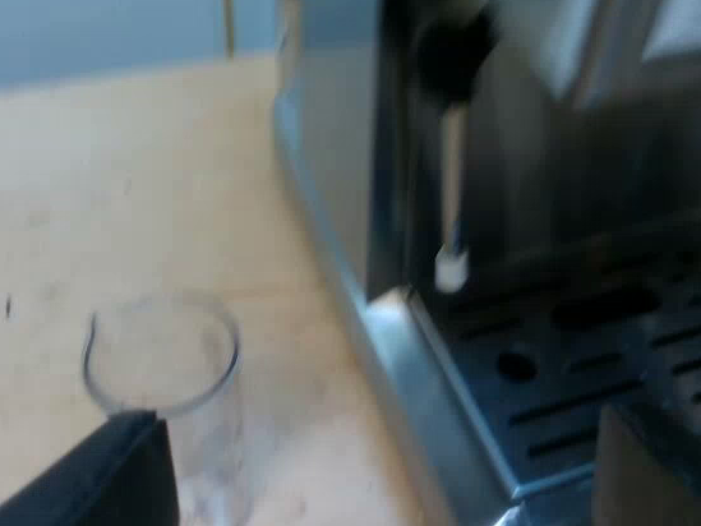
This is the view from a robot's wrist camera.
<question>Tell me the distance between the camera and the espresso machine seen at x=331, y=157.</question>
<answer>~14.6 inches</answer>
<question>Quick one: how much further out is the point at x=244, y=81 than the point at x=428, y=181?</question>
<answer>~10.5 inches</answer>
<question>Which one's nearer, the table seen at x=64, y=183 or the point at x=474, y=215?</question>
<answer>The point at x=474, y=215</answer>
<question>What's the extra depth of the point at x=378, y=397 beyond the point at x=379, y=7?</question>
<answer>~3.4 inches</answer>
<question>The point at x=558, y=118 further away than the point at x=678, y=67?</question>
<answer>Yes</answer>
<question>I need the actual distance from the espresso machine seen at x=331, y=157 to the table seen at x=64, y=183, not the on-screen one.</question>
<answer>~8.5 inches</answer>
